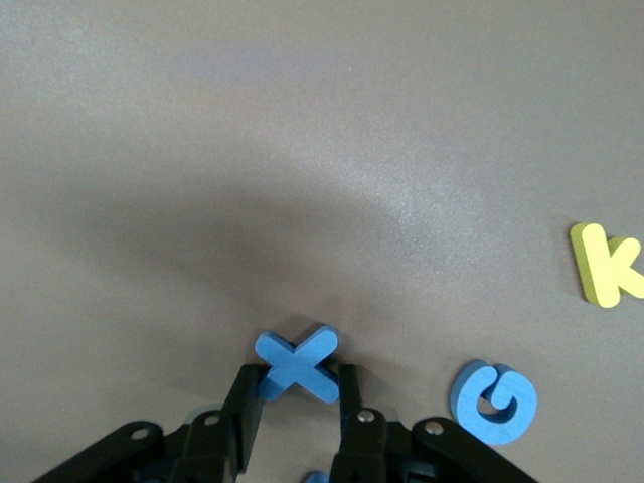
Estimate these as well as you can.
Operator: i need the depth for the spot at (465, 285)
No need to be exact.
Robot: 0.15 m
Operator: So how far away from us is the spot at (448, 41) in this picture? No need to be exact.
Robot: 0.15 m
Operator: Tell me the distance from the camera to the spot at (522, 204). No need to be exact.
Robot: 0.15 m
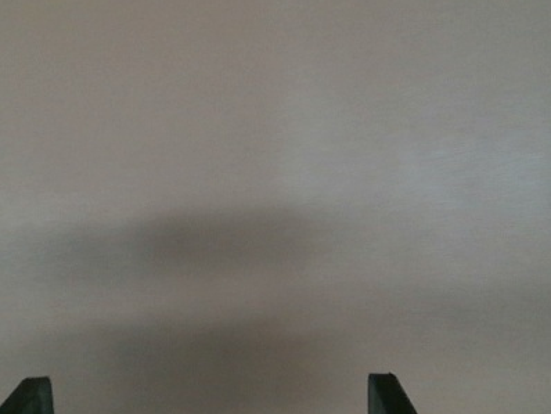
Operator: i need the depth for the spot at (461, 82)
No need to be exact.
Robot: 0.27 m
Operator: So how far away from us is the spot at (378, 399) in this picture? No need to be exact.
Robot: 0.14 m
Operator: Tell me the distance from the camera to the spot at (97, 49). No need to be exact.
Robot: 0.29 m
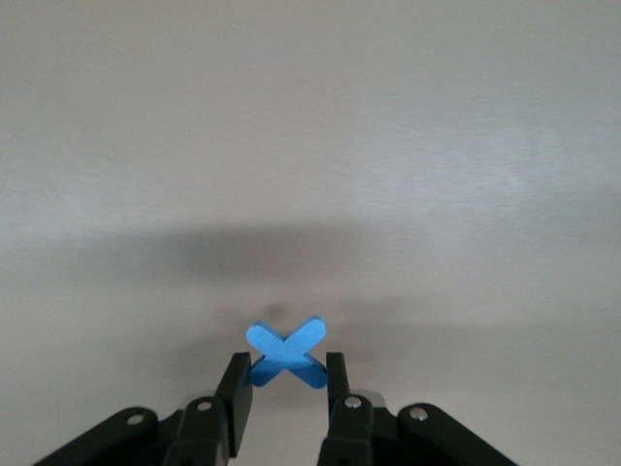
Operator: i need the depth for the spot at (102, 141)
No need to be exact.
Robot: 0.21 m
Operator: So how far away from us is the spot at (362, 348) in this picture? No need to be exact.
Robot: 0.20 m
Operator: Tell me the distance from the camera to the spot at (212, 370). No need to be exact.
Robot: 0.21 m
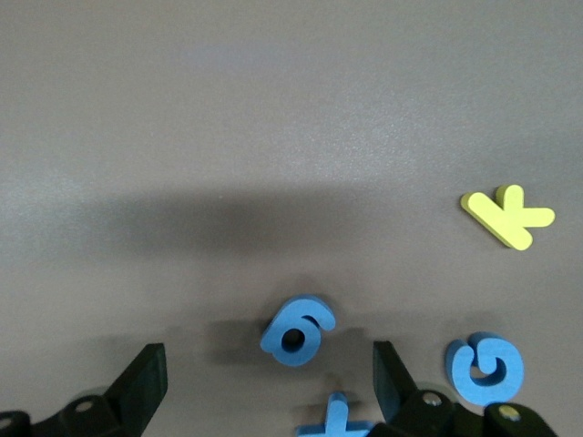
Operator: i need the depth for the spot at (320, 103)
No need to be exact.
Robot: 0.15 m
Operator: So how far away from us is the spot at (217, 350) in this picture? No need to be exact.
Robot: 0.16 m
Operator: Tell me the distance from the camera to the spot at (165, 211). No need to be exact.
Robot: 0.16 m
